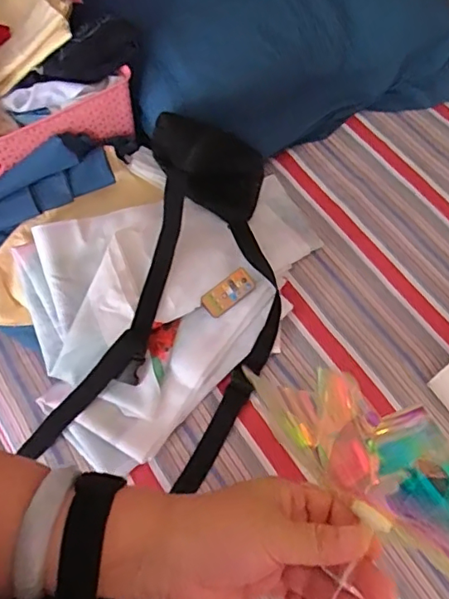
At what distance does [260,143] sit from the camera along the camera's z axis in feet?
3.044

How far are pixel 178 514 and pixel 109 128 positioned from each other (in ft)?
2.233

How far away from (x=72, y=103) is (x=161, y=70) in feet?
0.478

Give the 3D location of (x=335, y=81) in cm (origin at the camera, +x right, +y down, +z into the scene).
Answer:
(20.4, -39.9, 94.0)

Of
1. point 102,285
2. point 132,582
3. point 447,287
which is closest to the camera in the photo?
point 132,582

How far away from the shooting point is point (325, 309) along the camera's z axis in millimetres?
844

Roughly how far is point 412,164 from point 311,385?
18.14 inches

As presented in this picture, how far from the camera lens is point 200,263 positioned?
82.7 cm

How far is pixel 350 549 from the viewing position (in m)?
0.308

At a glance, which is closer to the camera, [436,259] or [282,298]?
[282,298]

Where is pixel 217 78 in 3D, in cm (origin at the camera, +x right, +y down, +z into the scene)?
(-1.2, -36.1, 85.0)

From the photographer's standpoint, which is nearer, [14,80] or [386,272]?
[14,80]

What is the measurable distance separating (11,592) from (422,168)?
2.956ft

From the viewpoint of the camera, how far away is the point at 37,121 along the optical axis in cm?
74.9

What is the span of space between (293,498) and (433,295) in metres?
0.638

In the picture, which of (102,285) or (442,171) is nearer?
(102,285)

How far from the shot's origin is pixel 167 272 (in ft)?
2.612

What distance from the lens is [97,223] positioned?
813mm

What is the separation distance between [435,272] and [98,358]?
0.565 m

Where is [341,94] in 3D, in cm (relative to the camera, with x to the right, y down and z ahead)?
(21.7, -38.0, 95.1)

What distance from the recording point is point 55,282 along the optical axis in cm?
75.3

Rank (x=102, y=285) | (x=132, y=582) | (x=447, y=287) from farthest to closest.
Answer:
1. (x=447, y=287)
2. (x=102, y=285)
3. (x=132, y=582)

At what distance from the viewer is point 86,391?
30.30 inches
